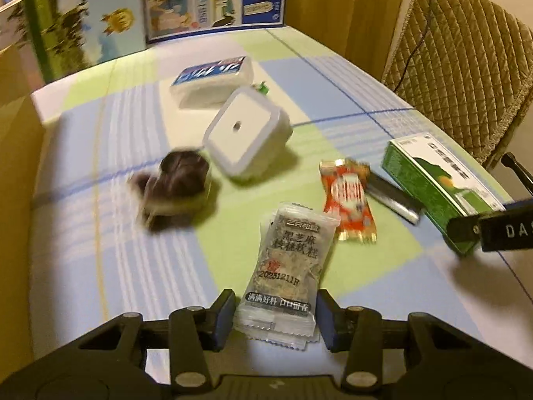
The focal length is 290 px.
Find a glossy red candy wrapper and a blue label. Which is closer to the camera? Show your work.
Glossy red candy wrapper: pixel (343, 177), depth ≈ 22.0 cm
Blue label: pixel (230, 65), depth ≈ 27.4 cm
Compare the depths: 22.0 < 27.4
Answer: glossy red candy wrapper
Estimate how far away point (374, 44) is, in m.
0.776
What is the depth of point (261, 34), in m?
0.475
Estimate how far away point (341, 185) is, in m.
0.217
